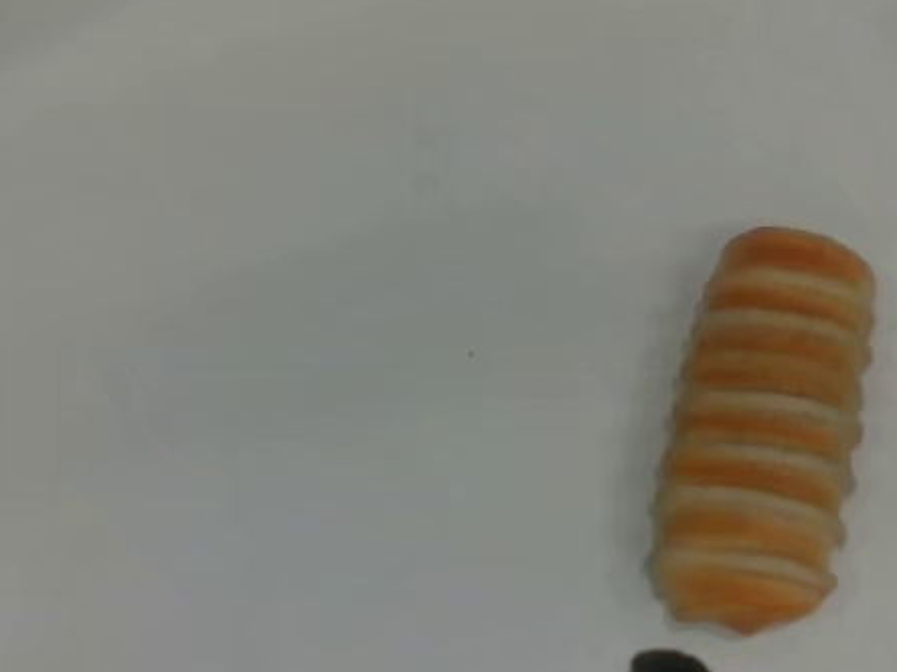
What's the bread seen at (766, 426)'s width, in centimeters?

6.5 cm or so.

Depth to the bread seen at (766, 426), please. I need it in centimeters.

42.4 cm or so.

